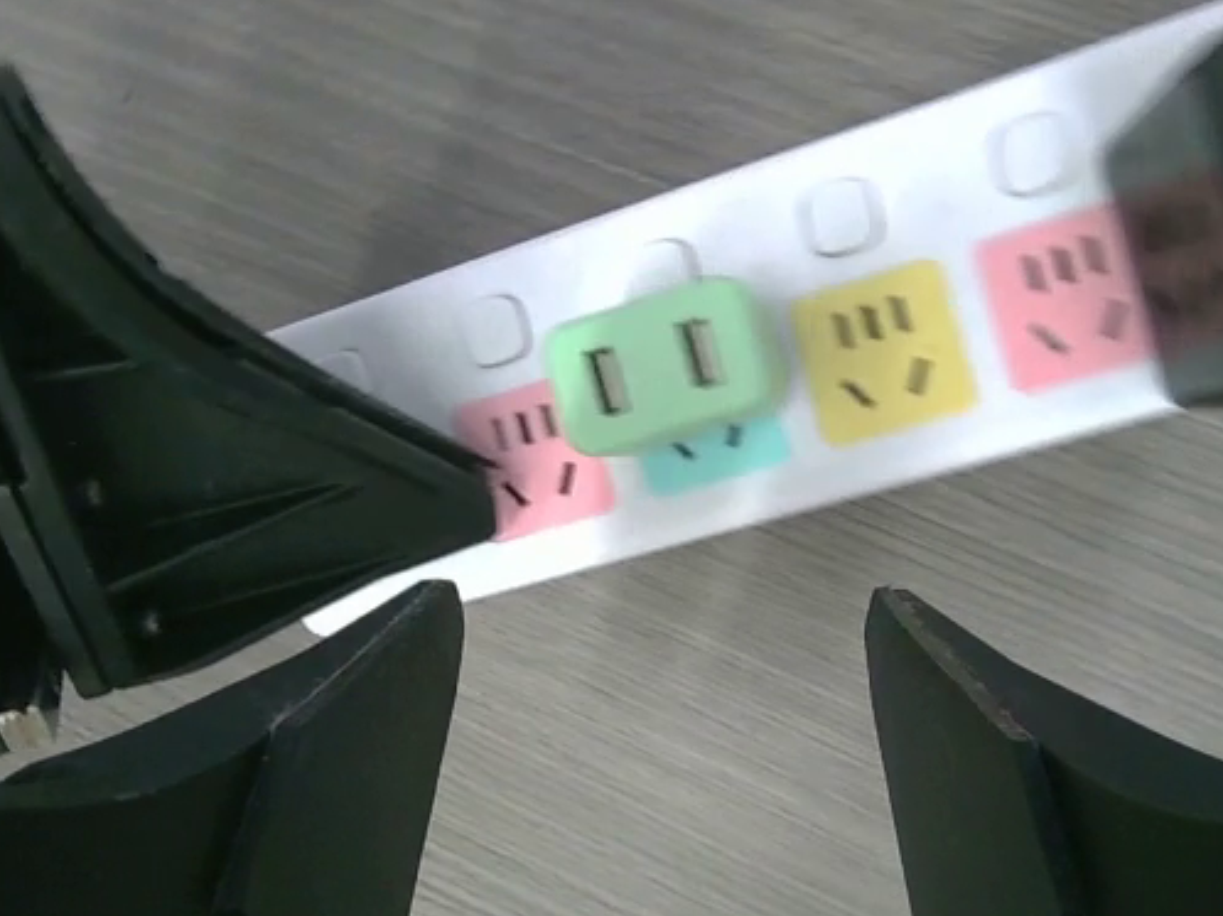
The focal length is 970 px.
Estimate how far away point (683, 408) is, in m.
0.17
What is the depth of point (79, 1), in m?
0.27
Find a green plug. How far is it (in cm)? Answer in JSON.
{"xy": [681, 362], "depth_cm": 17.3}
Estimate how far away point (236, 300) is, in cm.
27.1
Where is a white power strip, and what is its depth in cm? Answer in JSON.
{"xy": [981, 182], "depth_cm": 20.3}
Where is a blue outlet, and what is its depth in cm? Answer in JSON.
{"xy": [740, 448], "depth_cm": 21.7}
